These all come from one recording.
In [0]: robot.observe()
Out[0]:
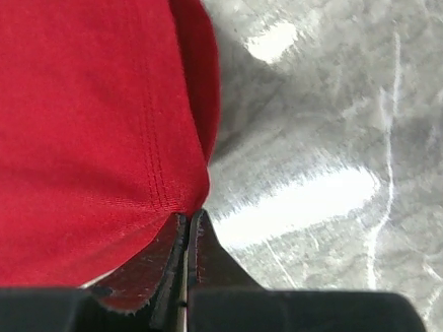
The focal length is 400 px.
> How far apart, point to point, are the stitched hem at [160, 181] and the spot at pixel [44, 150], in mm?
around 98 mm
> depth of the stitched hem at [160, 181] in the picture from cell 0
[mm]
around 211 mm
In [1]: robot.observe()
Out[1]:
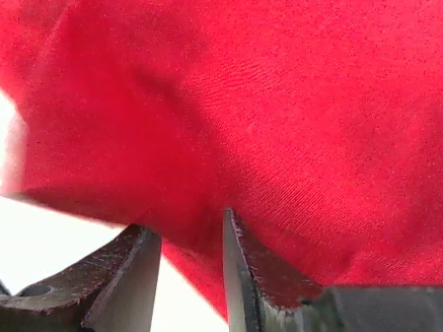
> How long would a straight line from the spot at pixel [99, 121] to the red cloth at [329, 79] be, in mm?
around 80 mm
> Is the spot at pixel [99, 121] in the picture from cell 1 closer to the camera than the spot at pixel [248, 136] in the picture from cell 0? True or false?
true
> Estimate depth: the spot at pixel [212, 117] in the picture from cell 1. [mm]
around 139 mm
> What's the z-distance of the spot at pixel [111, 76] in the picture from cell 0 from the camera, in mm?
around 219 mm
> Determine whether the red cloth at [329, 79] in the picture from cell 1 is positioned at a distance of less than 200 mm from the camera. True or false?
true
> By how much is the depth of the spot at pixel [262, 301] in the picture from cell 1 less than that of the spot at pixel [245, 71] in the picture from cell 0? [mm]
130 mm
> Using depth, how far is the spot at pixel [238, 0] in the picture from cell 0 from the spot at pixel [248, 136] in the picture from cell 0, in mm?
around 65 mm
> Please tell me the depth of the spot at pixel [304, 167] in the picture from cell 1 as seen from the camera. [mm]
around 135 mm
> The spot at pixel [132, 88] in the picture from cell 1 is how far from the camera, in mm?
around 147 mm
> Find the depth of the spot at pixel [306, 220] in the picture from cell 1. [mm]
around 138 mm
